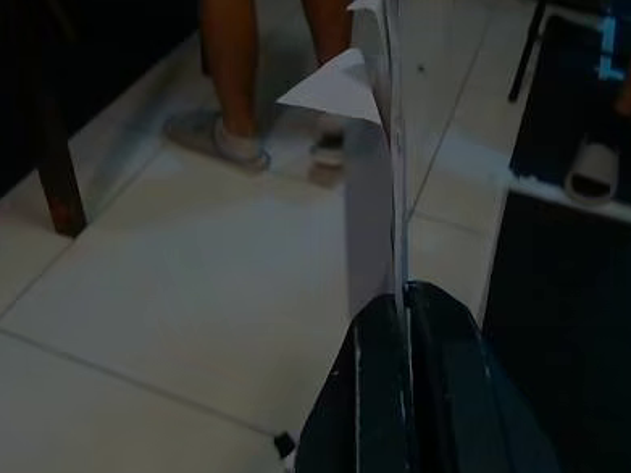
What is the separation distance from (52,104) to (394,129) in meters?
0.98

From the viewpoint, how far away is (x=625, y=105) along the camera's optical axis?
1295 mm

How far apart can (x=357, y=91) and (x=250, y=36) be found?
1.06m

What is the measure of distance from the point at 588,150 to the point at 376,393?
1368 millimetres

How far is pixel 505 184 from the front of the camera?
1.31 m

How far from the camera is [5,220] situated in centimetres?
116.9

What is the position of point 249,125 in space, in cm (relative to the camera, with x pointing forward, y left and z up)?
(124.5, 12.5, 20.9)

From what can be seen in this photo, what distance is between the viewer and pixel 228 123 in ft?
4.07

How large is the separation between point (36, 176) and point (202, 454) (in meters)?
0.65

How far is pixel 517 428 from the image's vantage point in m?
0.07

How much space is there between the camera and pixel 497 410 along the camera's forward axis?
0.07m

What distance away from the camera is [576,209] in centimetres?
127.2

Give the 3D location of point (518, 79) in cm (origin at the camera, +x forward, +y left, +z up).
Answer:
(149.7, -47.6, 36.4)

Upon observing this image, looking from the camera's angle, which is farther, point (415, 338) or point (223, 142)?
point (223, 142)

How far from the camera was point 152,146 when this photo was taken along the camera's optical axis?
1.33 m

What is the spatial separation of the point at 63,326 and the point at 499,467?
104.8cm

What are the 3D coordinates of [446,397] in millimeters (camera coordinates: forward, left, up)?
(76, -15, -19)

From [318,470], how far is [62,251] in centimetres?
114.0

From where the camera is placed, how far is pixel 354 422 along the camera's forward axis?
74 millimetres
